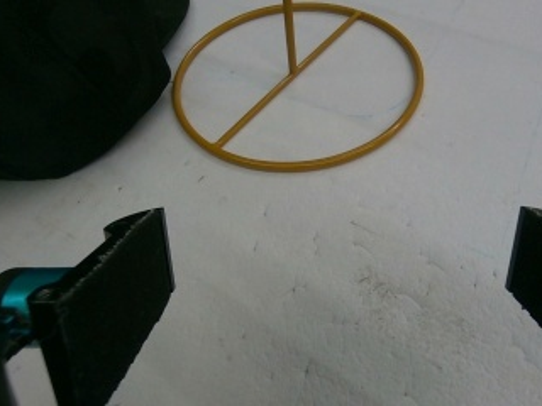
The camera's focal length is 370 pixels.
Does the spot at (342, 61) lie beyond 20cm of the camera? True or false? true
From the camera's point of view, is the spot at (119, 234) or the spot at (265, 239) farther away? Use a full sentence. For the spot at (265, 239) versus the spot at (119, 234), the deeper object is the spot at (265, 239).
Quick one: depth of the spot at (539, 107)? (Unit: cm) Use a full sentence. The spot at (539, 107) is at a depth of 19.7cm.
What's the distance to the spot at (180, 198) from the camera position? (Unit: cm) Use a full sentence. The spot at (180, 198) is at a depth of 19.4cm.
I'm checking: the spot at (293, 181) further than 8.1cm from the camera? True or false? true
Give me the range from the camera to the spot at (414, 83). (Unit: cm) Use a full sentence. The depth of the spot at (414, 83) is 21.9cm.
